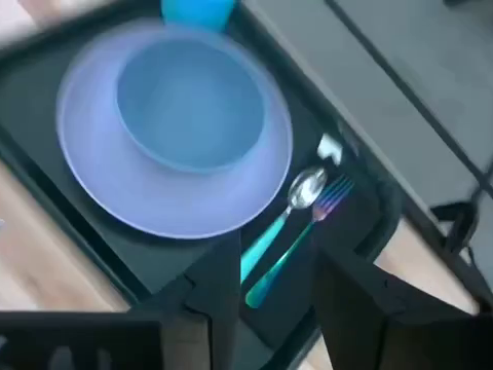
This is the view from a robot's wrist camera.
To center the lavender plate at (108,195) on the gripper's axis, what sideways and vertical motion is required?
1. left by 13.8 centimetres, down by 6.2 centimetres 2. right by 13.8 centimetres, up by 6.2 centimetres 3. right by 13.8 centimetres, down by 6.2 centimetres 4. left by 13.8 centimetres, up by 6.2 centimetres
1
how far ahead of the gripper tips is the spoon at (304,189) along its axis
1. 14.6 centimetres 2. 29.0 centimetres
2
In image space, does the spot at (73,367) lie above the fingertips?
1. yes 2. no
2
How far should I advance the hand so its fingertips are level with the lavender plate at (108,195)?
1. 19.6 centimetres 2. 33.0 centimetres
1
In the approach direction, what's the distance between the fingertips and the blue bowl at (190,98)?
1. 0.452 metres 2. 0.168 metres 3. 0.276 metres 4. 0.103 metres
3
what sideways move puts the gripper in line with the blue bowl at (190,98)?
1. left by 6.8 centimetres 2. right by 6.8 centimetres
1
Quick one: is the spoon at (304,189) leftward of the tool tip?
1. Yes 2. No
2
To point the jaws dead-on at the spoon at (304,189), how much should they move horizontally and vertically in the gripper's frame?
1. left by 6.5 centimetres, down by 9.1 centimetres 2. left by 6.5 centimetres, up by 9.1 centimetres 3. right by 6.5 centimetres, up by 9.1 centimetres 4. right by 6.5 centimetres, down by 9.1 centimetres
4
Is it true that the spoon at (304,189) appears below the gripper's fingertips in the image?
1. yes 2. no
2
